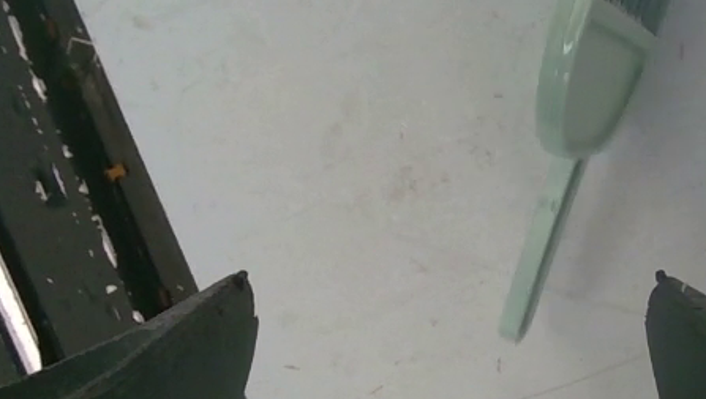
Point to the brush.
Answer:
[604,54]

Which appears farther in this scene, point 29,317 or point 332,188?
point 29,317

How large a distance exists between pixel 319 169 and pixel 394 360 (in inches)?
3.69

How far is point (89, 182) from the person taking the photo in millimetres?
328

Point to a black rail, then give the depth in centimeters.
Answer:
(19, 196), 33.1 centimeters

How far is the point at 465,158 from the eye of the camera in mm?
303

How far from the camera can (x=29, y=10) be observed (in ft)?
1.08

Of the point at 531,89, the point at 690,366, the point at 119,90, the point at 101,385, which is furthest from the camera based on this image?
the point at 119,90

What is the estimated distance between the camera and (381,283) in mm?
312

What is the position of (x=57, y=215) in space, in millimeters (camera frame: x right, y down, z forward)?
(-131, 7, 328)

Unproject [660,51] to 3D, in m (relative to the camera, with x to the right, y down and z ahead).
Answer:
(0.137, -0.067, 0.288)

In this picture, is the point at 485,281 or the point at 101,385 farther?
the point at 485,281

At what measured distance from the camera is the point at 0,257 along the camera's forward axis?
0.33 meters

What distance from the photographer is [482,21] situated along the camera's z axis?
29.9 cm

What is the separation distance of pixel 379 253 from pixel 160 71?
0.13m

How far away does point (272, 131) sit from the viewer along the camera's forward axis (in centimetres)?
31.5

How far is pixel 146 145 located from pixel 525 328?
7.49 inches

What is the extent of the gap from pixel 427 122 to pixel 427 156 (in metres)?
0.02

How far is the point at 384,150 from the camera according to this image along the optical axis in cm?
30.8
